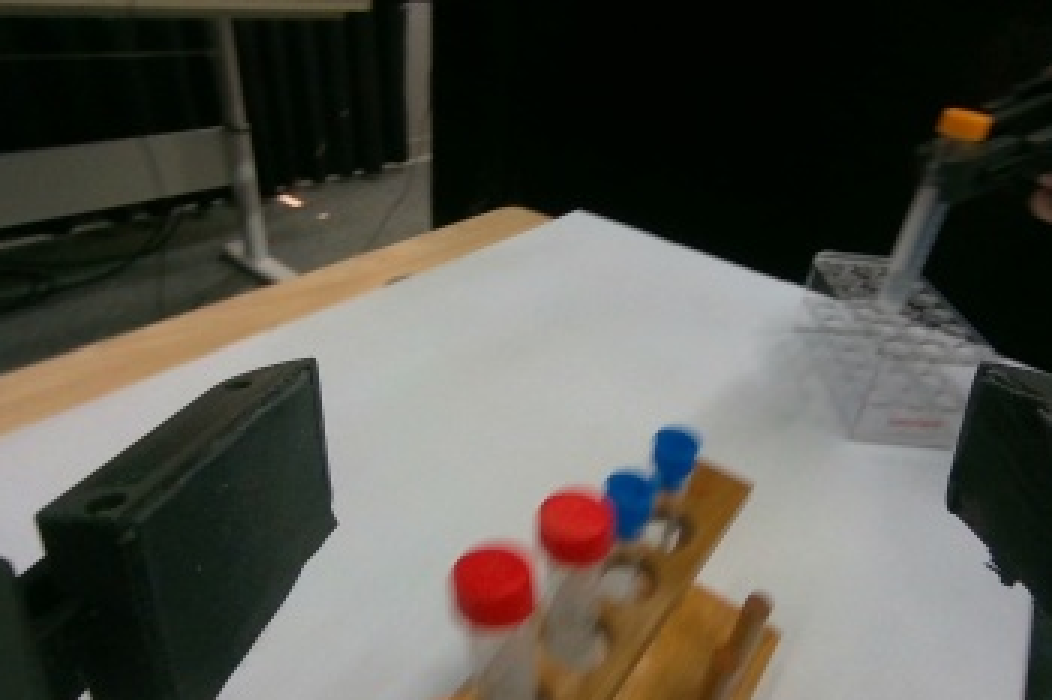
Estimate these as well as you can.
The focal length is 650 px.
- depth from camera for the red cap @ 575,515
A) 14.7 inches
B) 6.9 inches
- B
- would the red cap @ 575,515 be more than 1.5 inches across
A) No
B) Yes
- A
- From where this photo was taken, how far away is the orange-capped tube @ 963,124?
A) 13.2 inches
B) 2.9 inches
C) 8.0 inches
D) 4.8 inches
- A
